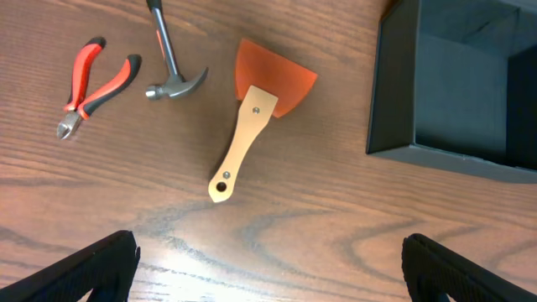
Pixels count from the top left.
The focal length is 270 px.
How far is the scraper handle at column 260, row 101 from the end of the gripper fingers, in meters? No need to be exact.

Around 0.22 m, I'd say.

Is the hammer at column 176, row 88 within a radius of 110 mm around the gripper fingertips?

nope

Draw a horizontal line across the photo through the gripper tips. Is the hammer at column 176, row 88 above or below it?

The hammer at column 176, row 88 appears above the gripper tips in the photo.

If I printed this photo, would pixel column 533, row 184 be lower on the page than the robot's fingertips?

Nope.

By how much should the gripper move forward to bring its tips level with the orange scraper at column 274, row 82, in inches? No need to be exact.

That'd be 9 in.

